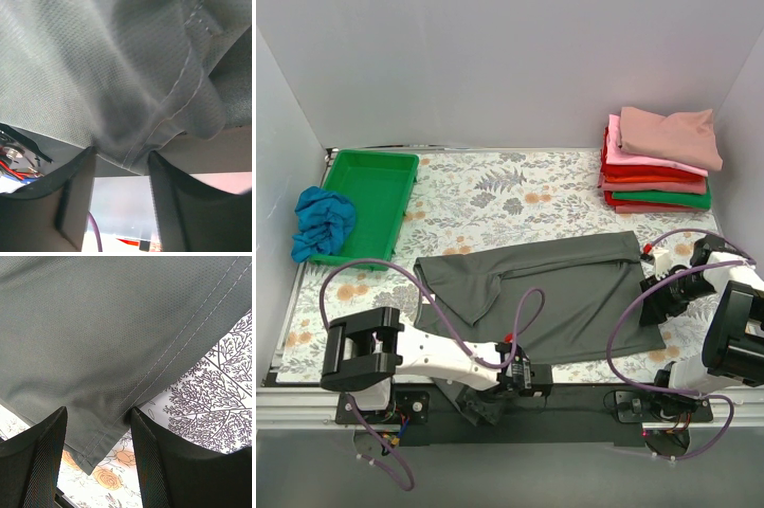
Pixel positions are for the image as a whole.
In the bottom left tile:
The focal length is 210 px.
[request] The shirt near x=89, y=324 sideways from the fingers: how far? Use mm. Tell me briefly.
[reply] Close to 6 mm to the left.
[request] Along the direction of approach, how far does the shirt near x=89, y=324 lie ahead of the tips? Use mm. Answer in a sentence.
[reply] It's 38 mm.
